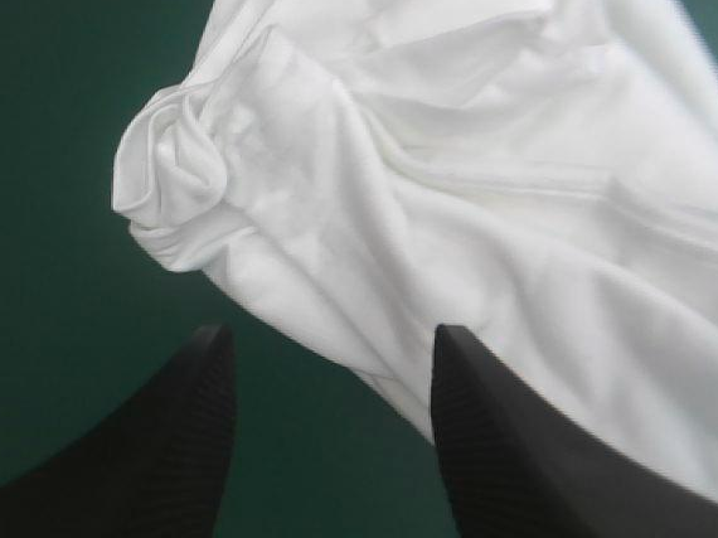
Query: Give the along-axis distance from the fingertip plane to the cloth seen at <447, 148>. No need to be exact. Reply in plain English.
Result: The forward offset of the cloth seen at <447, 148> from the gripper's fingertips along the approach axis is 4 inches.
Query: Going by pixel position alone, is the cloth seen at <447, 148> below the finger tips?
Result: No.
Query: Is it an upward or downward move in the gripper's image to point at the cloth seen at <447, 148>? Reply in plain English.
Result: To point right at the cloth seen at <447, 148>, the image-frame shift for the gripper is up.
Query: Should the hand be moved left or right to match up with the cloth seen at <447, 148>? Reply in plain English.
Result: With respect to the fingers, the cloth seen at <447, 148> is located on the right.
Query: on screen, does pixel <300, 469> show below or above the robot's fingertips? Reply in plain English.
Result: In the shot, pixel <300, 469> is below the robot's fingertips.
